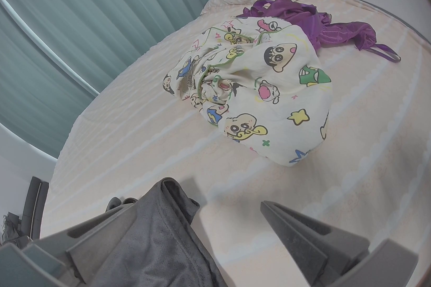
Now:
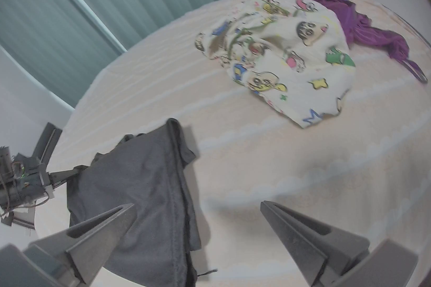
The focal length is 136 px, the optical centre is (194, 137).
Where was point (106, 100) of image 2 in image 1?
[86, 153]
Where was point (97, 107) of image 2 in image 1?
[78, 161]
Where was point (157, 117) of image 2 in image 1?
[141, 173]
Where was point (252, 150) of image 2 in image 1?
[244, 200]
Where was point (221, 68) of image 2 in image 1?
[195, 109]
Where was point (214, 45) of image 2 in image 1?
[182, 86]
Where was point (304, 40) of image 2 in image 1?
[274, 67]
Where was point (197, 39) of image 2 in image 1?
[165, 82]
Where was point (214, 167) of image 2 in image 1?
[210, 224]
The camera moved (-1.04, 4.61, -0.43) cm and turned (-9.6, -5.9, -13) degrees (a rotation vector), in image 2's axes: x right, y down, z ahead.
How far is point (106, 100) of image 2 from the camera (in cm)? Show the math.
In image 1: (86, 153)
Lens distortion: too large to triangulate
Depth: about 49.9 cm
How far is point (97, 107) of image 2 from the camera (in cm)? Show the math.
In image 1: (78, 161)
Lens distortion: too large to triangulate
Depth: about 52.6 cm
